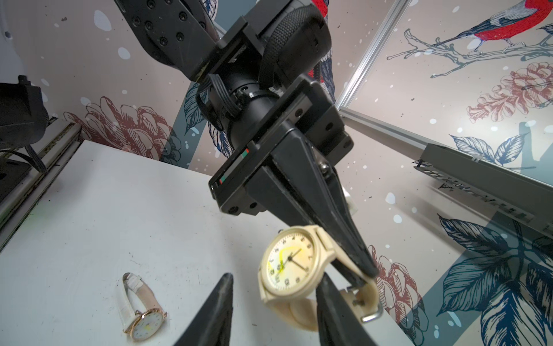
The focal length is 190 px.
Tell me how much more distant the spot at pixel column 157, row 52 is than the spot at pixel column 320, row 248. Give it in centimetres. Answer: 6.7 cm.
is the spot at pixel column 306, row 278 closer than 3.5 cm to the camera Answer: Nope.
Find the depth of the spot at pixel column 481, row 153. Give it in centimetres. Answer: 49.4 cm.
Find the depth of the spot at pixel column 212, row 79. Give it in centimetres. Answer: 16.7 cm.
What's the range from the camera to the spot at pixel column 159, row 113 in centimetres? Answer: 55.1 cm.
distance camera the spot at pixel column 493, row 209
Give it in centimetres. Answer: 45.2 cm.
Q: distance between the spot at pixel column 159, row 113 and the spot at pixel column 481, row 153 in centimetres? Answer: 86.4 cm.
